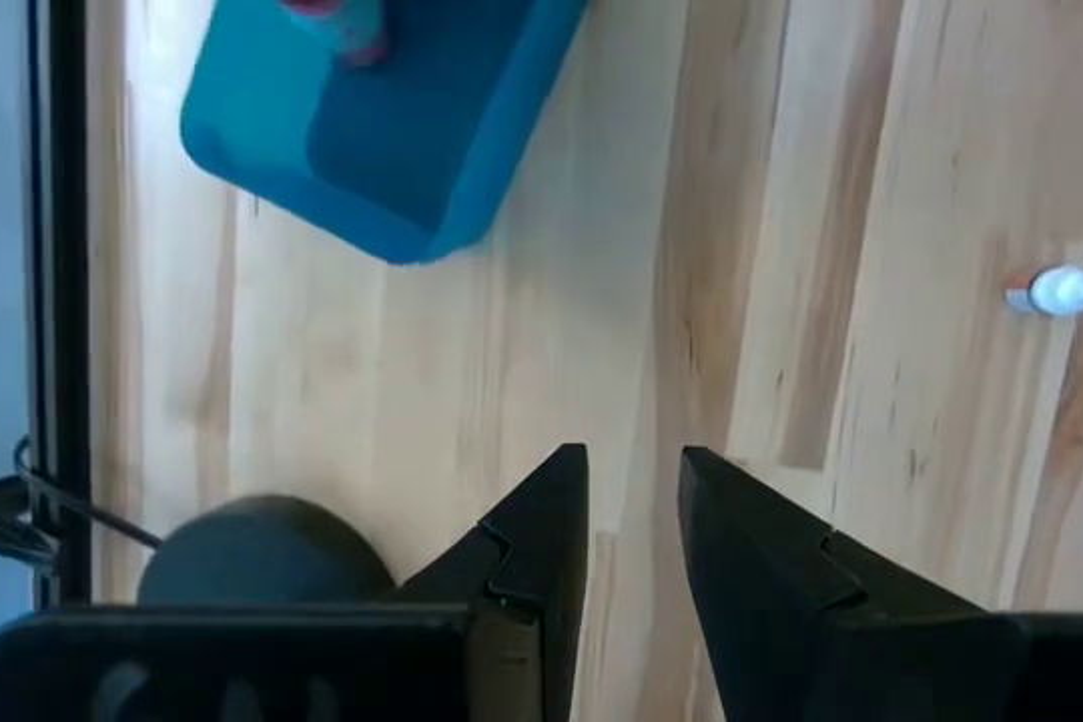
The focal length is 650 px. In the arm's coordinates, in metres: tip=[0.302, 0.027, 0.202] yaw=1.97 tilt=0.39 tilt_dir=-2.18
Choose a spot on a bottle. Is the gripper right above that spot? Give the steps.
Bottle: at (1057, 291)
Spot straight below the gripper: (701, 400)
Gap right in the image ~ 0.133 m
Gap up in the image ~ 0.045 m
Image right, in the arm's axes = (cos(yaw), sin(yaw)) = (cos(1.97), sin(1.97)) = (-0.389, 0.921)
Image up, in the arm's axes = (-sin(yaw), cos(yaw)) = (-0.921, -0.389)
Move = gap right * image right + gap up * image up = 0.133 * (-0.389, 0.921) + 0.045 * (-0.921, -0.389) = (-0.093, 0.105) m
Goal = tip + move = (0.302, 0.027) + (-0.093, 0.105) = (0.209, 0.132) m
Length of the move = sqrt((-0.093)**2 + 0.105**2) = 0.140 m
Lined up (within 0.02 m)? 0.140 >= 0.02, so no
